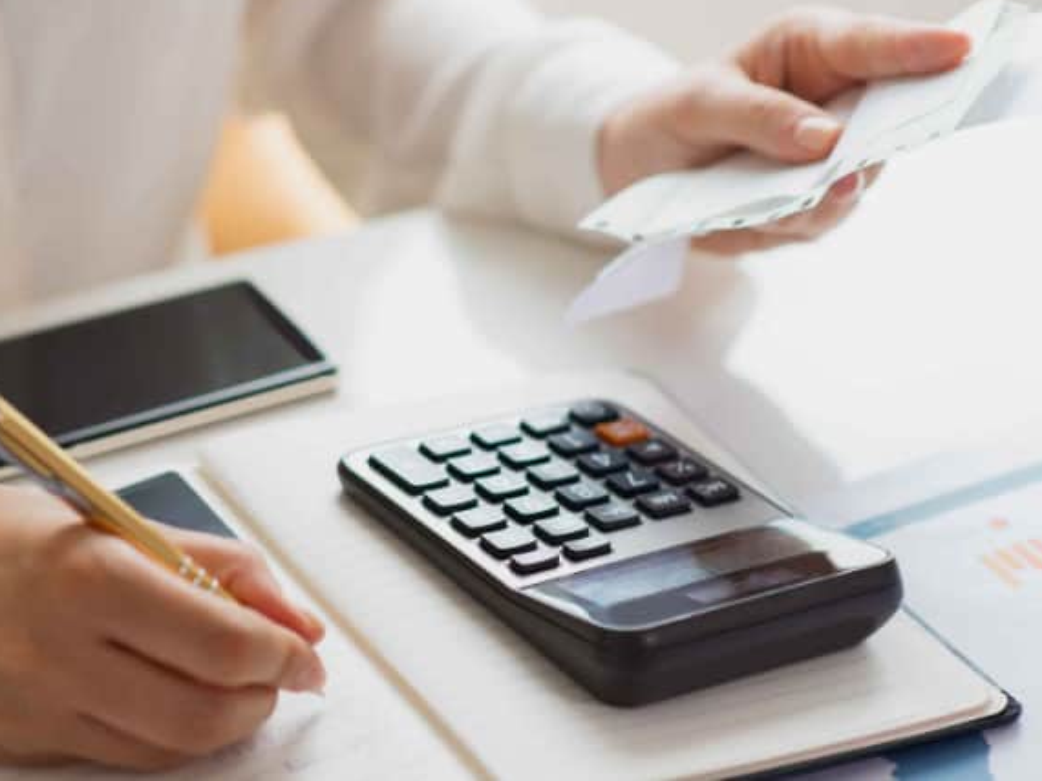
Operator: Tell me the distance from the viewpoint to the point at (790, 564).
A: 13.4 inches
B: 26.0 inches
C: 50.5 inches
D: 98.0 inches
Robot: B: 26.0 inches
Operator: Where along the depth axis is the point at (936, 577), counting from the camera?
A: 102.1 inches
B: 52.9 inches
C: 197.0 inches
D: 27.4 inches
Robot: D: 27.4 inches
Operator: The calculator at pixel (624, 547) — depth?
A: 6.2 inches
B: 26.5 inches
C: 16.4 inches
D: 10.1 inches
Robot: B: 26.5 inches
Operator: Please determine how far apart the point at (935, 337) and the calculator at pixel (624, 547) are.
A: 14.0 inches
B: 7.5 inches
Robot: B: 7.5 inches
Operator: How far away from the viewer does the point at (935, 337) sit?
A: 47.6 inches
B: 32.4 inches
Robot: B: 32.4 inches
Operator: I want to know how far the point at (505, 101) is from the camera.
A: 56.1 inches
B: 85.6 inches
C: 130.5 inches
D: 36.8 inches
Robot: D: 36.8 inches
